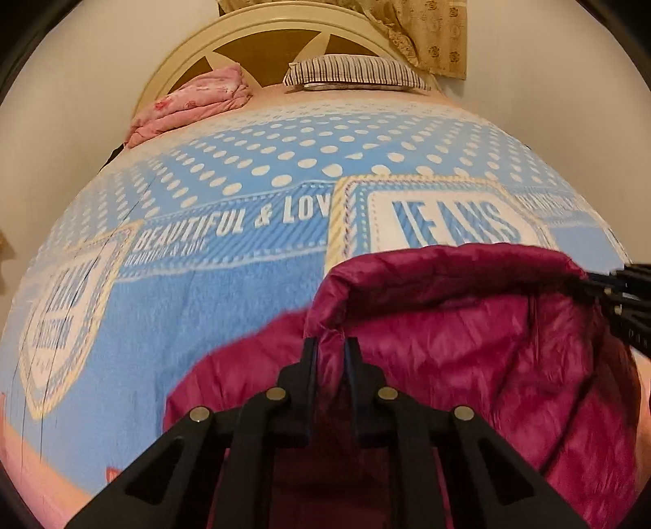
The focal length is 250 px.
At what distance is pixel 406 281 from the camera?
0.15 meters

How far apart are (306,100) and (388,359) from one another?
848 mm

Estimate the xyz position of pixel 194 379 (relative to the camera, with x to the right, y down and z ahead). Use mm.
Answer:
(-80, 60, 129)

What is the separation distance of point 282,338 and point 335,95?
0.91m

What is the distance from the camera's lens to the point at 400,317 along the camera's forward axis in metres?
0.16

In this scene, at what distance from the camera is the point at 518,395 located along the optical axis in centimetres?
12.3

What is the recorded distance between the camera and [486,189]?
12.01 inches

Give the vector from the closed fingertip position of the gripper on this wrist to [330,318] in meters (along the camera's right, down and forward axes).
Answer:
(0.002, -0.014, 0.002)

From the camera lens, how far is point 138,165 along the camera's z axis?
0.49 metres

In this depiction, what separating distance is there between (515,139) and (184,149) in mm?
954

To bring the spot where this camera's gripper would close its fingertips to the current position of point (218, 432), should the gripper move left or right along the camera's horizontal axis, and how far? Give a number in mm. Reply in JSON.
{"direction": "left", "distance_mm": 33}

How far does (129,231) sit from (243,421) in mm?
369

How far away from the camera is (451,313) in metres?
0.16

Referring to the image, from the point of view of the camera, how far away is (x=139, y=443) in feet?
0.40

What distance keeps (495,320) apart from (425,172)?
25.7 centimetres

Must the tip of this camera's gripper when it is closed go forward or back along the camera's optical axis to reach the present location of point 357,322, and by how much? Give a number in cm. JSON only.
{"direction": "forward", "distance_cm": 2.5}

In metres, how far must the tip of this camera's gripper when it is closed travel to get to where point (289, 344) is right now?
0.03

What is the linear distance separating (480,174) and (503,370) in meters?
0.34

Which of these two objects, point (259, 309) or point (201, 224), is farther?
point (201, 224)

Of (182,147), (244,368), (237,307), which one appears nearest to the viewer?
(244,368)

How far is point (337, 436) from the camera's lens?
10.3 cm

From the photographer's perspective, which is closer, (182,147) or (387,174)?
(387,174)

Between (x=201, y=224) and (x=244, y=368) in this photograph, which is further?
(x=201, y=224)

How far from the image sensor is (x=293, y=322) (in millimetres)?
159

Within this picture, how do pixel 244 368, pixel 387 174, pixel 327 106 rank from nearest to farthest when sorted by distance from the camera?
1. pixel 244 368
2. pixel 387 174
3. pixel 327 106

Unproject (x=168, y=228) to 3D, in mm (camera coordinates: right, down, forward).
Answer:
(-206, -68, 276)

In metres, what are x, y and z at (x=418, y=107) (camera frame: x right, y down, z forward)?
(0.291, -0.551, 0.625)
